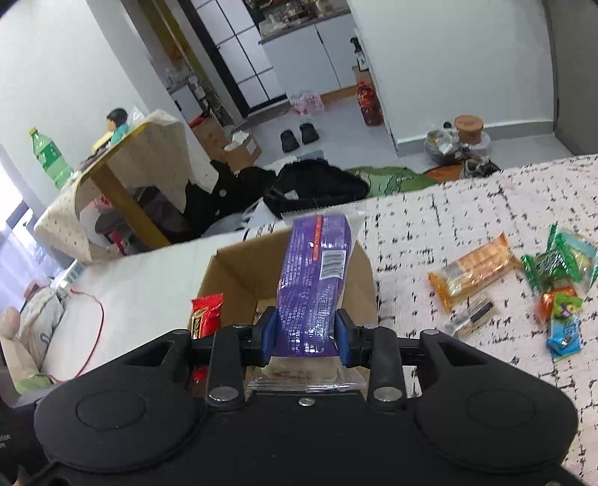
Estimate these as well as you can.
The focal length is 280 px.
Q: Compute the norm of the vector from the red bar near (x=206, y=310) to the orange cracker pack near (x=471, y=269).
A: 0.245 m
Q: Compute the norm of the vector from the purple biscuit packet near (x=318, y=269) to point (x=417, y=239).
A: 0.220 m
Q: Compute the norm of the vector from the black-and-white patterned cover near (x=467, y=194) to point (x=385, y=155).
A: 1.078 m
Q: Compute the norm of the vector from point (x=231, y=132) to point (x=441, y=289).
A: 2.880 m
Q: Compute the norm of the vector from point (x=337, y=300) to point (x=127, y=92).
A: 1.616 m
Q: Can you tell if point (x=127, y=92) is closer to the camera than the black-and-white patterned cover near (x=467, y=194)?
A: Nope
